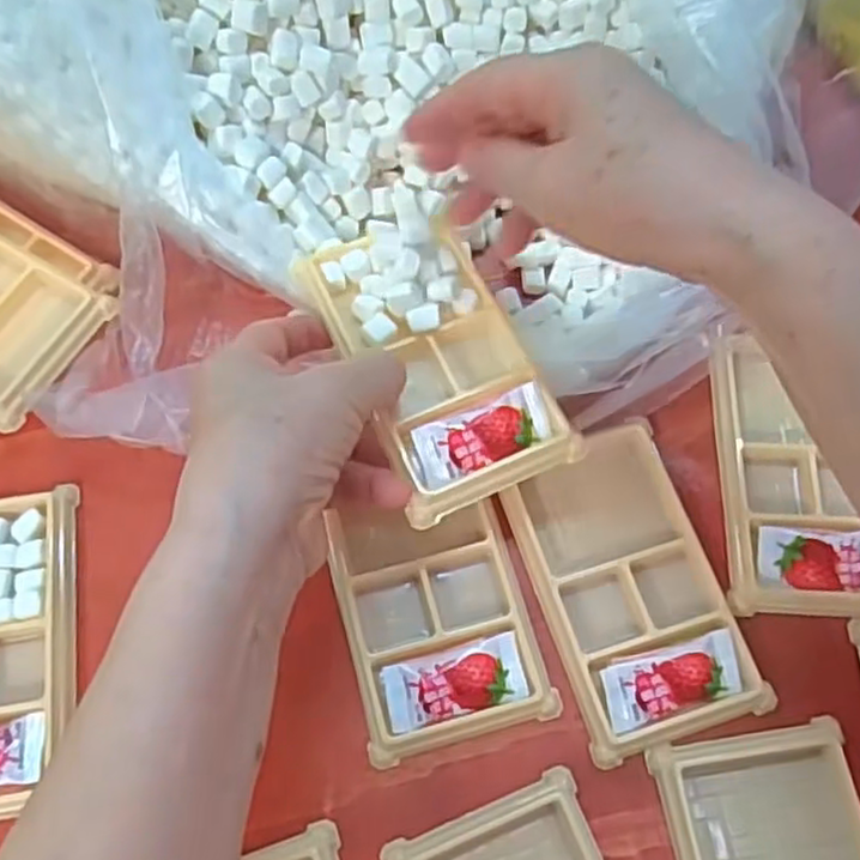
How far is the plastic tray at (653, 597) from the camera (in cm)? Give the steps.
Edge pixels: (590, 437), (695, 733)
True span ≈ 13.8 cm
Span in pixels = √((695 - 590)² + (733 - 437)²) = 314 px
Focal length ≈ 850 px
Depth = focal length × true span / span in pixels = 850 × 13.8 / 314 = 37.4 cm
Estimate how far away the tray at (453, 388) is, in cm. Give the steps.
Edge pixels: (370, 222), (497, 493)
True span ≈ 13.0 cm
Span in pixels = √((497 - 370)² + (493 - 222)²) = 299 px
Depth = focal length × true span / span in pixels = 850 × 13.0 / 299 = 37.0 cm
